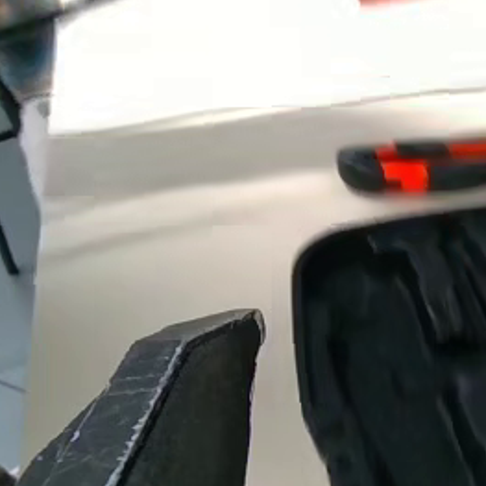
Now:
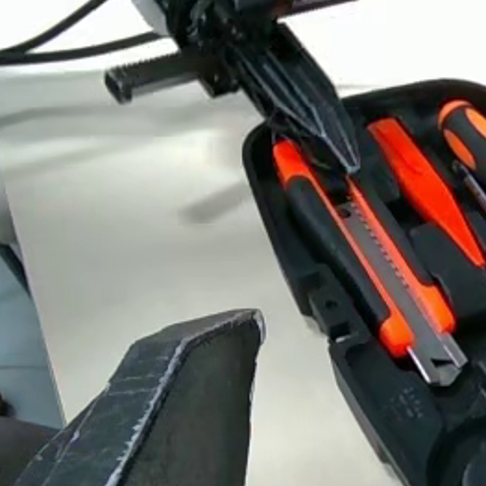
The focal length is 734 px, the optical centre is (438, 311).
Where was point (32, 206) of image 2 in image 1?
[64, 305]
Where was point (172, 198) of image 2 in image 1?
[211, 310]
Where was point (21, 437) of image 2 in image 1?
out of view
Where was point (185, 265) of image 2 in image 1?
hidden
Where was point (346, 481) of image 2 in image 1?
out of view
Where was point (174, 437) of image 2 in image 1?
on the gripper
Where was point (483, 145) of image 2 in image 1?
out of view
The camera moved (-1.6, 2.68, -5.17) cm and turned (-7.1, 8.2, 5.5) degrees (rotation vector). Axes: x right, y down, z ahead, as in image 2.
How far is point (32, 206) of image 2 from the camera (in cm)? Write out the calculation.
In image 1: (64, 305)
Lens distortion: small
Corrected for the turn = (64, 305) rotated by (7.1, -8.2, -5.5) degrees = (-86, 254)
Shift in x = -86 - 32 = -118 px
Pixels from centre = -86 - 438 = -524 px
Depth = (focal length * move right - pixels from centre * move ahead) / shift = (734 * (-1.6) - (-524) * (-5.17)) / (-118) = (-1174.4 - 2709.08) / (-118) = -3883.48 / (-118) = 32.9 cm
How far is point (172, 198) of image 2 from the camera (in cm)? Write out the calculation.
In image 1: (211, 310)
Lens distortion: small
Corrected for the turn = (211, 310) rotated by (7.1, -8.2, -5.5) degrees = (84, 244)
Shift in x = 84 - 172 = -88 px
Pixels from centre = 84 - 438 = -354 px
Depth = (focal length * move right - pixels from centre * move ahead) / shift = (734 * (-1.6) - (-354) * (-5.17)) / (-88) = (-1174.4 - 1830.18) / (-88) = -3004.58 / (-88) = 34.1 cm
